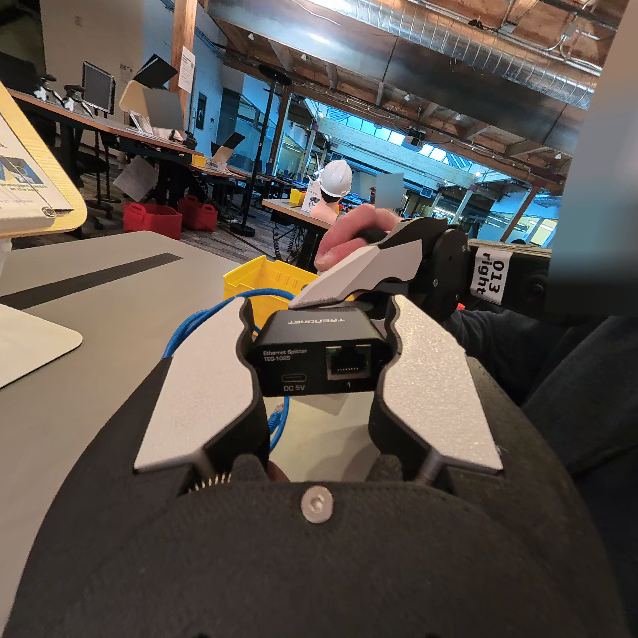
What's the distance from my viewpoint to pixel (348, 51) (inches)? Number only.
135.1
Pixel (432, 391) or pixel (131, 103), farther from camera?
pixel (131, 103)
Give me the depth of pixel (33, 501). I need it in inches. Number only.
8.9
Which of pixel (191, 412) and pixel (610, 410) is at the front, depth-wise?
pixel (191, 412)
